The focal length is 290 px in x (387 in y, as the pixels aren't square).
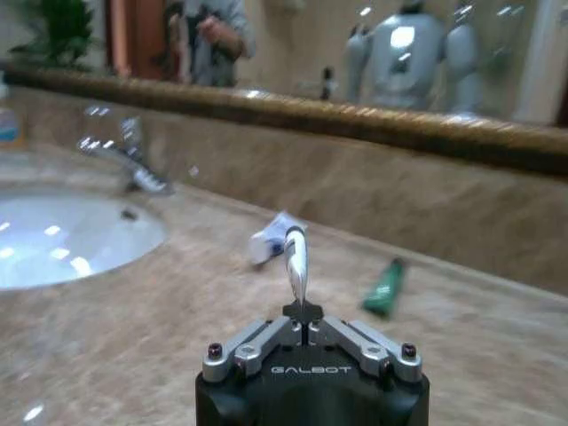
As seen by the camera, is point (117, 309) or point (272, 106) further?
point (272, 106)

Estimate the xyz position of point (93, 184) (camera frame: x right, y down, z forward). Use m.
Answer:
(-0.441, -0.061, 0.657)

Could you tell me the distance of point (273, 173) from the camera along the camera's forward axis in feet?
1.928

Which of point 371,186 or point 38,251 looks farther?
point 371,186

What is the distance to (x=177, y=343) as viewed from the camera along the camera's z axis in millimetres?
262

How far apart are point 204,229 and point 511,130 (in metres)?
0.482

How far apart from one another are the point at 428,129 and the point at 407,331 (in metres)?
0.260

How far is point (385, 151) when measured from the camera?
1.622 feet

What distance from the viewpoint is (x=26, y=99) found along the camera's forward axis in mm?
909

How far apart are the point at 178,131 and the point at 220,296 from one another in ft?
1.455

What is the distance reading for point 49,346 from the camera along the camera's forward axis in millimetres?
240

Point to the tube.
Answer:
[296,264]

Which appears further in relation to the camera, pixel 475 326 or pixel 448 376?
pixel 475 326

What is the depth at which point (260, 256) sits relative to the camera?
0.398 m

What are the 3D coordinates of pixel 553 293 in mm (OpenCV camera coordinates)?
(398, 82, 425)

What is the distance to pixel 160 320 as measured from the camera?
0.284 metres

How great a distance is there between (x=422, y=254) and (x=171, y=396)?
42.9 cm

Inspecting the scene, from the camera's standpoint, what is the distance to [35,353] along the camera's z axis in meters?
0.232
